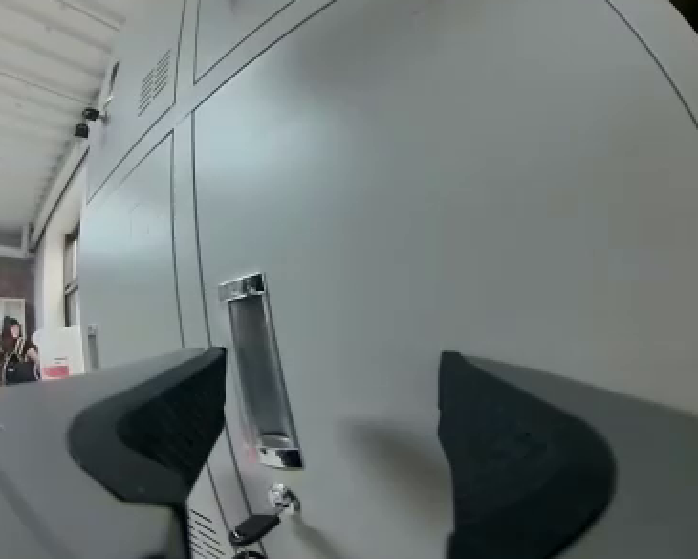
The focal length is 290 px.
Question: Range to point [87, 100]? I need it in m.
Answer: 1.351 m.

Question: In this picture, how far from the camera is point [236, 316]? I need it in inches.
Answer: 6.4 in.

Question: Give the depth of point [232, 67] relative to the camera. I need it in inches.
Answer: 6.5 in.

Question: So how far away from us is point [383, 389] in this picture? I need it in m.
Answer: 0.123 m.

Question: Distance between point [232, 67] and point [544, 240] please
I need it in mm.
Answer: 225 mm.

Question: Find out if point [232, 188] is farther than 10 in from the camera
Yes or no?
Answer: No.

